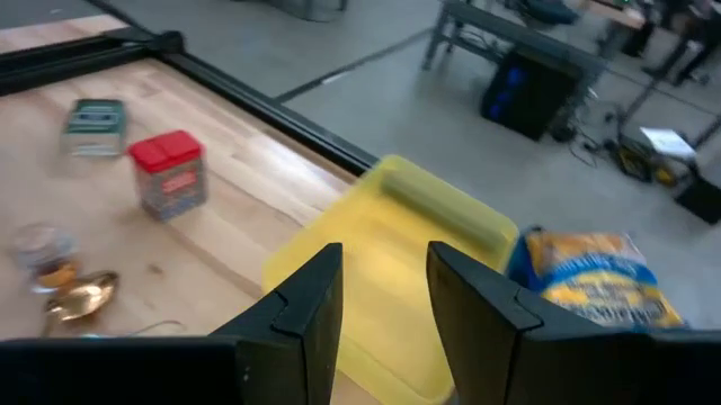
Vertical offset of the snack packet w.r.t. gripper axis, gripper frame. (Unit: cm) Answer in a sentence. You need 13.6 cm down.
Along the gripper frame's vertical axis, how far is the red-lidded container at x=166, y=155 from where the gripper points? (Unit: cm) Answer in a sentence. Move 3.1 cm down.
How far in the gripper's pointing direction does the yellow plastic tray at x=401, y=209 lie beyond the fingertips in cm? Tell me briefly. Around 37.2 cm forward.
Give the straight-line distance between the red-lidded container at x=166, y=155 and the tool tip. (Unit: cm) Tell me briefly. approx 33.7 cm
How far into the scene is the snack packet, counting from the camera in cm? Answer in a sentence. It's roughly 36.4 cm from the lens.
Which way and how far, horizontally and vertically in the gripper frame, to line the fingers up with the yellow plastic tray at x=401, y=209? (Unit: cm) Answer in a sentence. The gripper should go 4.7 cm right and 13.2 cm down.
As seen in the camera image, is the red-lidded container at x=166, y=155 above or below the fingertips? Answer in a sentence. In the camera image, the red-lidded container at x=166, y=155 is above the fingertips.
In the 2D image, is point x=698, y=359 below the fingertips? Yes.
